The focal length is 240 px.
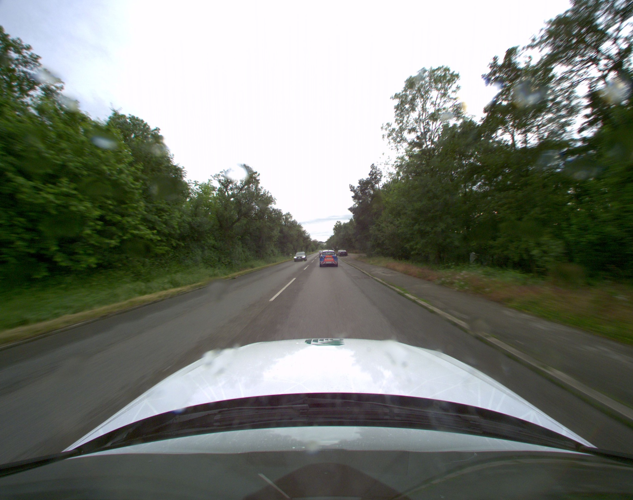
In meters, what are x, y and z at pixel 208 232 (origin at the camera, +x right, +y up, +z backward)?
(-10.49, 1.46, -22.17)

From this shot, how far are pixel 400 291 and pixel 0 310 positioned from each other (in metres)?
11.4

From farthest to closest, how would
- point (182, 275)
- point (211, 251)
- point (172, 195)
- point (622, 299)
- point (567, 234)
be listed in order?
point (211, 251), point (172, 195), point (182, 275), point (567, 234), point (622, 299)

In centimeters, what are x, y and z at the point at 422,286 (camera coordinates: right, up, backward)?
(388, -142, -908)

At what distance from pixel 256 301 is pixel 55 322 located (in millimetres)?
4548

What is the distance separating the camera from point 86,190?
34.4ft

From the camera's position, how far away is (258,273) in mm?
17733

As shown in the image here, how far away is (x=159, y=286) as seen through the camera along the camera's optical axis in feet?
35.5

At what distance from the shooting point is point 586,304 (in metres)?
4.41

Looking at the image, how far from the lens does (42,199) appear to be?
824 cm

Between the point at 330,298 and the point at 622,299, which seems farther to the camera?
the point at 330,298

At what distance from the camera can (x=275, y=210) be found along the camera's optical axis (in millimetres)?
36019

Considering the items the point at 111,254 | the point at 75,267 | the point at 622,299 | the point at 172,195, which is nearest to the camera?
the point at 622,299

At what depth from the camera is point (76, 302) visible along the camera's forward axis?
292 inches

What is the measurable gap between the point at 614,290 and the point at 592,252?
364 centimetres

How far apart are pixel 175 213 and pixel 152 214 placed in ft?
5.74

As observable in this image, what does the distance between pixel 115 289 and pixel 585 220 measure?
650 inches

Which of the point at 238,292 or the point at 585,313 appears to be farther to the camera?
the point at 238,292

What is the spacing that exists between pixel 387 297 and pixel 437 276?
3.33 metres

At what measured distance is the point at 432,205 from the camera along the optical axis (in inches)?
536

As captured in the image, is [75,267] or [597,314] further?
[75,267]

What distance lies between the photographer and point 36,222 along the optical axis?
8.71m

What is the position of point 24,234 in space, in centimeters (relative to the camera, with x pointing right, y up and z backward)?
(-1021, 50, -816)
